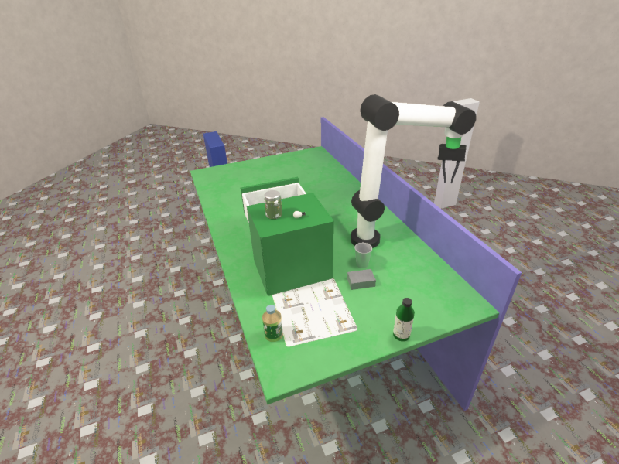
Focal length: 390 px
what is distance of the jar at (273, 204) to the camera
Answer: Maybe 139 cm.
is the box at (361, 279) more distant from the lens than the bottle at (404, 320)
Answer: yes
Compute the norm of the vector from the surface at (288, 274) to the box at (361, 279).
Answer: Looks like 29 cm.
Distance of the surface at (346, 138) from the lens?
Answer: Depth: 227 cm.
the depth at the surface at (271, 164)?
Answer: I'd say 245 cm.
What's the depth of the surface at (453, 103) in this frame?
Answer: Depth: 158 cm.
